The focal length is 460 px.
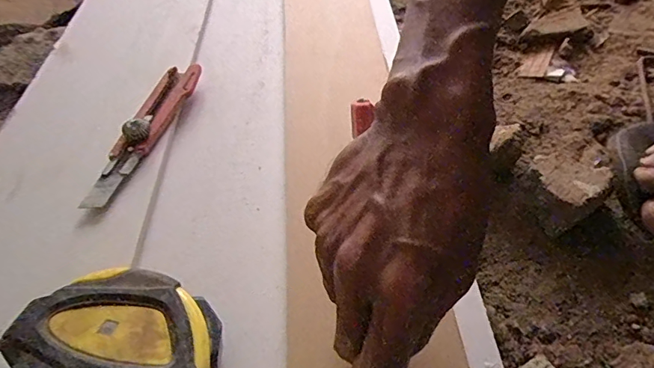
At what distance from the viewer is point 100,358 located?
0.737 ft

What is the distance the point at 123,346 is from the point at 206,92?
27.8 cm

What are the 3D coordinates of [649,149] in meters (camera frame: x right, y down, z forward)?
(0.243, -0.026, 0.348)

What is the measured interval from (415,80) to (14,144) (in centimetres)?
38.7

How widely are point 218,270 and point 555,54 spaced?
394 millimetres

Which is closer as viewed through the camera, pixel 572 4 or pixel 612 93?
pixel 612 93

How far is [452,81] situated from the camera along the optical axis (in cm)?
21.9

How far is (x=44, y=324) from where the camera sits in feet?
0.76

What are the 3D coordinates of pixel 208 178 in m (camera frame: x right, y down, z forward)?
(-0.096, -0.005, 0.373)

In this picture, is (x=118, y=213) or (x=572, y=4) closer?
(x=118, y=213)

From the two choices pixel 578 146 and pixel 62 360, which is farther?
pixel 578 146

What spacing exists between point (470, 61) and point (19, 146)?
1.332 ft

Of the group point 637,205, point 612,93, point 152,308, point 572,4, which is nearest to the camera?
point 152,308

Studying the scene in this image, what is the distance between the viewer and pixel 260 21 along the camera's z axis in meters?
0.54

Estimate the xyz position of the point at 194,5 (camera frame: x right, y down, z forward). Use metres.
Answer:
(-0.161, -0.218, 0.561)

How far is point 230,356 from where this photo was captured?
0.888ft

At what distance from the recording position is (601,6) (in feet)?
1.73

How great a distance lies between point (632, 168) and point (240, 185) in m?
0.29

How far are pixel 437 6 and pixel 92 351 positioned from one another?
0.804ft

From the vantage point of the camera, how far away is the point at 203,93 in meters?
0.45

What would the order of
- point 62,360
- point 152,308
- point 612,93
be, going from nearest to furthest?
1. point 62,360
2. point 152,308
3. point 612,93

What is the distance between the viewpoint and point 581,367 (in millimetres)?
281

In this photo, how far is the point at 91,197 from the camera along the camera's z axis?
0.34m
